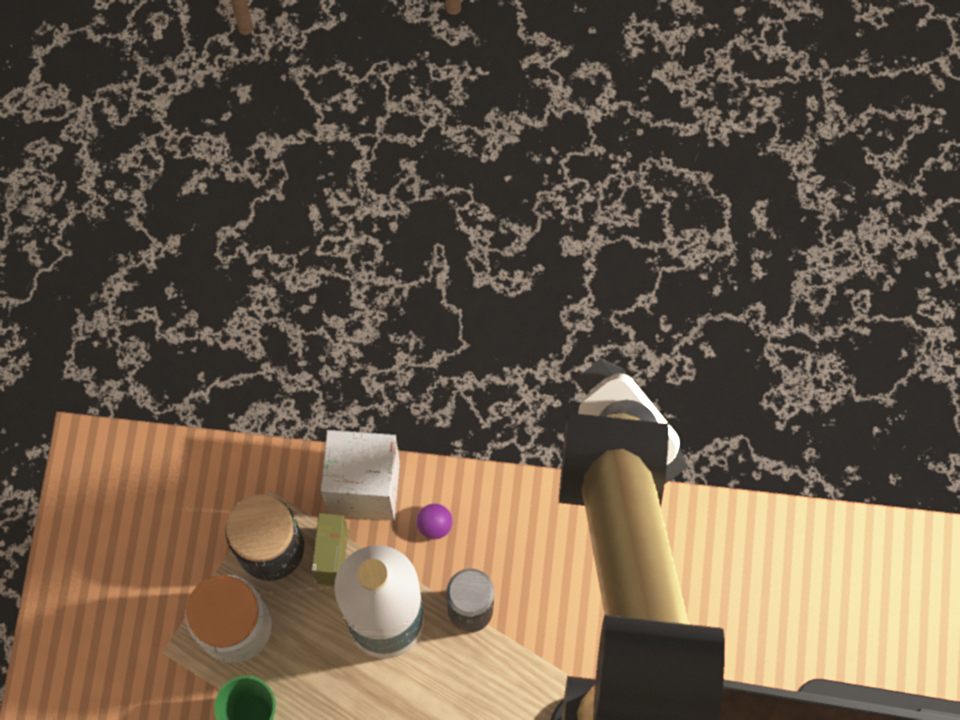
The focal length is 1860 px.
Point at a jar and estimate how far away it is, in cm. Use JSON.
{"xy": [228, 618], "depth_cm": 204.6}
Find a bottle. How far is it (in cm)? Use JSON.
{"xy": [380, 601], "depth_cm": 189.9}
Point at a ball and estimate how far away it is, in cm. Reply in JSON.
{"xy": [434, 521], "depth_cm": 216.0}
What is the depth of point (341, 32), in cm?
337.8
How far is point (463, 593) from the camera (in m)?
2.041
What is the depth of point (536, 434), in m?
3.163
